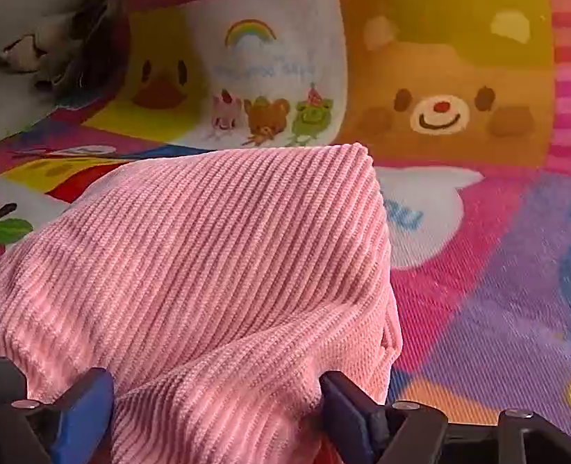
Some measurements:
- the point at (x=567, y=173) z-depth: 12.2 inches
- direct distance the point at (x=326, y=24)–the point at (x=399, y=264): 11.8 inches
- farther of the point at (x=134, y=67) and the point at (x=399, y=264): The point at (x=134, y=67)
